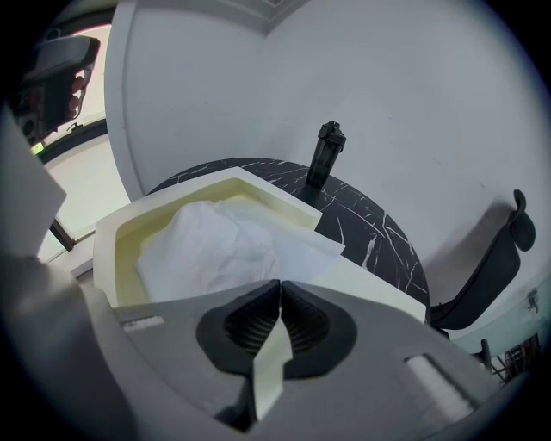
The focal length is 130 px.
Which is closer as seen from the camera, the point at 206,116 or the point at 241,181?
the point at 241,181

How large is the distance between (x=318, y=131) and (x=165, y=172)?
1092 millimetres

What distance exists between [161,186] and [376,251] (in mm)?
591

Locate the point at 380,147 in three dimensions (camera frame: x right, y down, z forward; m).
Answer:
(0.497, -0.338, 0.491)

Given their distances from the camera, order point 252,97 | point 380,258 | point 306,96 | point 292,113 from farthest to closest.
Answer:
point 252,97
point 292,113
point 306,96
point 380,258

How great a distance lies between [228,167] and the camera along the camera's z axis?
0.436 metres

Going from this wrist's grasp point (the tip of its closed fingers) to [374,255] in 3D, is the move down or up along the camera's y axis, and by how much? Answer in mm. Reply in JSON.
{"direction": "down", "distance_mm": 35}

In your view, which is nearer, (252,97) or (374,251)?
(374,251)

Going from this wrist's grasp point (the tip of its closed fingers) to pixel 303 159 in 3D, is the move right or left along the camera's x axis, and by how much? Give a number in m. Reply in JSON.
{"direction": "right", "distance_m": 0.172}

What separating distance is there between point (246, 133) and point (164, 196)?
3.730 feet

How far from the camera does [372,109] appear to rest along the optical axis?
43.6 cm

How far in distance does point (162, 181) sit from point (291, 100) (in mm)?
1090

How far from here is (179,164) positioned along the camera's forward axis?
81.3cm

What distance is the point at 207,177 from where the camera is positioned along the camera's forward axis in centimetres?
24.8

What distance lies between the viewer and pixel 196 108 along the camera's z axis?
0.656 meters

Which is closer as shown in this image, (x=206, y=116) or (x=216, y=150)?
(x=206, y=116)

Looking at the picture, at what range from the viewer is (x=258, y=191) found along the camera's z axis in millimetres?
252

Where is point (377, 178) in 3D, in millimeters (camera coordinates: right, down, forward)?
(508, -198, 559)

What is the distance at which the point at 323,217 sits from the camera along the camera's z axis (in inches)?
12.65

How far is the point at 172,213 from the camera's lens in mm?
190

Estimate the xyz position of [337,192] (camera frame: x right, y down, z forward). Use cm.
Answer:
(21.8, -9.2, 45.6)

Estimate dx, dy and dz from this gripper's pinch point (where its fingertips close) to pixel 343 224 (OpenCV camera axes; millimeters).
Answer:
(175, -35, 211)

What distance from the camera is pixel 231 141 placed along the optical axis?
3.313ft

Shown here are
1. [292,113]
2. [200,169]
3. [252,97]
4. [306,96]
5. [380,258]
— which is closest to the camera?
[380,258]

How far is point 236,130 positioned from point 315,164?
93.2 cm

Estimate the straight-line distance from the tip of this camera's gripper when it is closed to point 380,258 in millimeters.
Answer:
289

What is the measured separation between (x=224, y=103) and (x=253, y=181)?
988 mm
